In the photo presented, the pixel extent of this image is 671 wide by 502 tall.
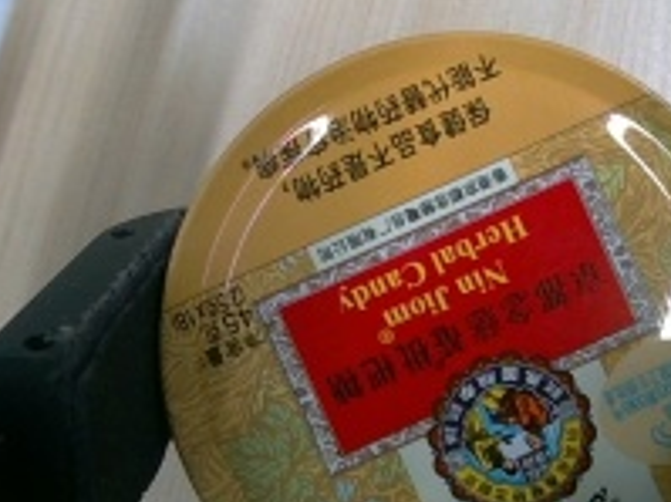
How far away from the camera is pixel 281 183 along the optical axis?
0.077 meters

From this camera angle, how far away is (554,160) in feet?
0.244

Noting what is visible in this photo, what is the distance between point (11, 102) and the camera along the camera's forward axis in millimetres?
161

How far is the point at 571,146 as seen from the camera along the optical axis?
0.244 feet

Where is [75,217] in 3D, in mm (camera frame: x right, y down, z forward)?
(-55, -7, 159)

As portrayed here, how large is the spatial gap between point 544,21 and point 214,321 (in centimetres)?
11.7

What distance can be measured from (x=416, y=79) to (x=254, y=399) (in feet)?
0.123

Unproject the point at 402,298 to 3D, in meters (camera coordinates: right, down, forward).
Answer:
(0.007, 0.005, 0.076)

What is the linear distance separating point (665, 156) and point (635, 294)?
0.015 m

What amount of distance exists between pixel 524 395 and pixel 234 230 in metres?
0.035

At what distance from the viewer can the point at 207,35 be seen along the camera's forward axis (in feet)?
0.528

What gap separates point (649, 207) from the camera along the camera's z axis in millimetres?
74

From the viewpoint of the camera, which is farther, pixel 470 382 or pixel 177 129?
pixel 177 129

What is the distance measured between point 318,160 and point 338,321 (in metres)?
0.017

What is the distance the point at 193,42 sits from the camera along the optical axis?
0.528 feet

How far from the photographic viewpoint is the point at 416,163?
0.075 metres

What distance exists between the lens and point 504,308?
7.5 centimetres

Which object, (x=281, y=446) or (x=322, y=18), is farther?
(x=322, y=18)

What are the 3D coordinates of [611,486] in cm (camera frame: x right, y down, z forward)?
(2.9, 2.4, 7.5)

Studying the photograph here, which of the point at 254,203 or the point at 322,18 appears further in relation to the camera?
the point at 322,18

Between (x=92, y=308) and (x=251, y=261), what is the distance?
0.052 ft
